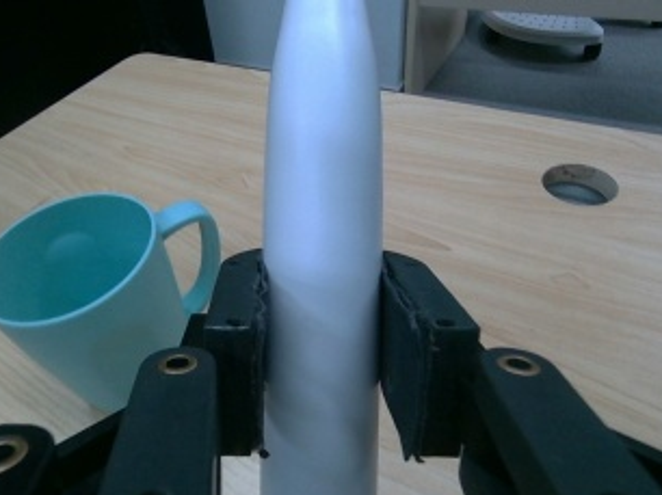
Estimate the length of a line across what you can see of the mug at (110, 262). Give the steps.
Physical size ≈ 8.5 cm
Edges: (31, 355), (154, 212)
Apparent size = sqrt((154 - 31)^2 + (355 - 212)^2) = 189 px
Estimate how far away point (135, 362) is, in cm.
23.2
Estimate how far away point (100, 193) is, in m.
0.24
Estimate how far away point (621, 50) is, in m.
1.64
